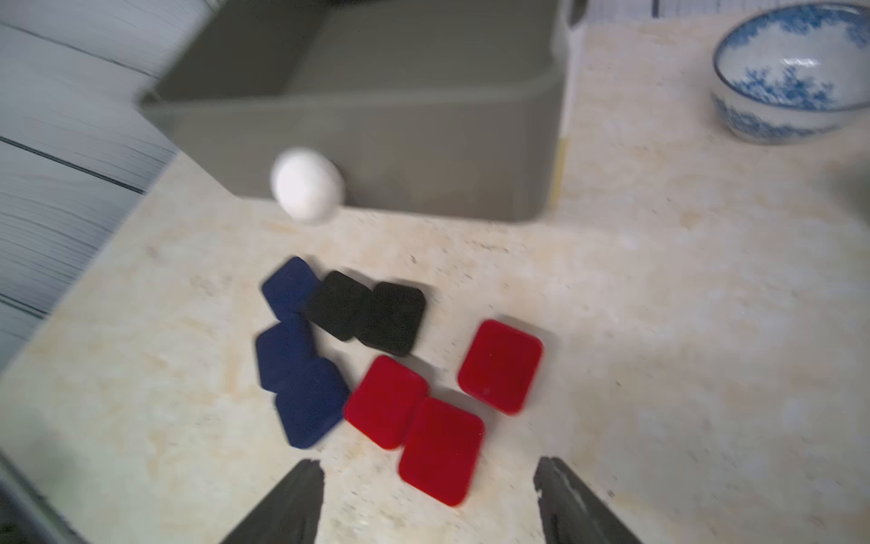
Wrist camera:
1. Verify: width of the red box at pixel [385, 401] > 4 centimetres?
Yes
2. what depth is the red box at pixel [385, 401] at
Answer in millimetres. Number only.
240
